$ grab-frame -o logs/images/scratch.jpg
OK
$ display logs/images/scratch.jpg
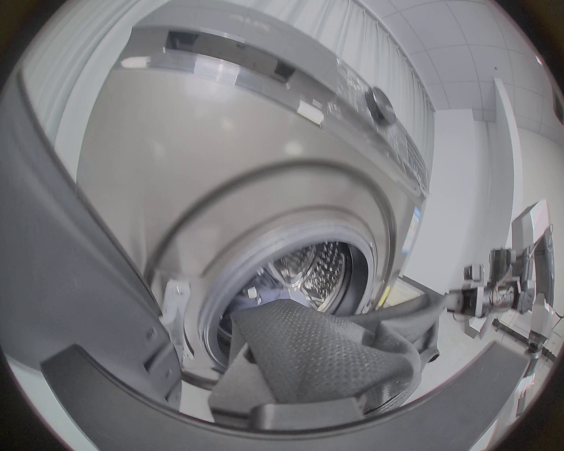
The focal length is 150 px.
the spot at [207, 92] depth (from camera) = 8.6cm
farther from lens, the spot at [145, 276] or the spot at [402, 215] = the spot at [402, 215]
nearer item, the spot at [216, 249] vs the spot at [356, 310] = the spot at [216, 249]
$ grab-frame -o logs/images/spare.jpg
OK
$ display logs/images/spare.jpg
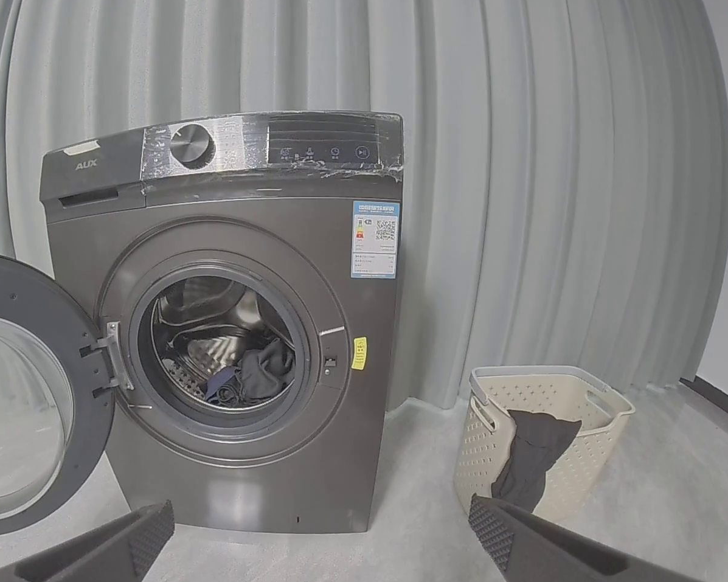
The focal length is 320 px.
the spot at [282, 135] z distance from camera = 41.1cm
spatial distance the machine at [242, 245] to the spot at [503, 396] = 74.6cm
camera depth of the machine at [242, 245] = 44.5cm
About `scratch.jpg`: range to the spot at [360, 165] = 16.7cm
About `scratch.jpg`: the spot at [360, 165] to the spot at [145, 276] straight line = 25.7cm
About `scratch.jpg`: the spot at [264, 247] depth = 15.0cm
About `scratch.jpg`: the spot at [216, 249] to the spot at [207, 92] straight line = 13.4cm
